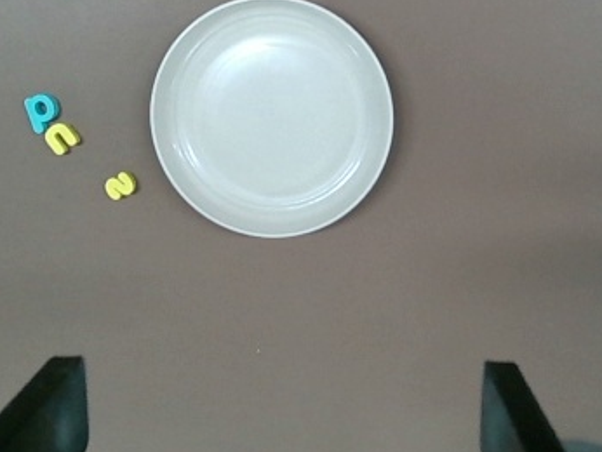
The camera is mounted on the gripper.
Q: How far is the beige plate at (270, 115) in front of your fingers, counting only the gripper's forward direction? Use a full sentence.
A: Only counting the approach direction, the beige plate at (270, 115) is forward of the fingertip plane by 41.0 cm.
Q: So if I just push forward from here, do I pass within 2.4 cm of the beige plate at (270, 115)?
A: No.
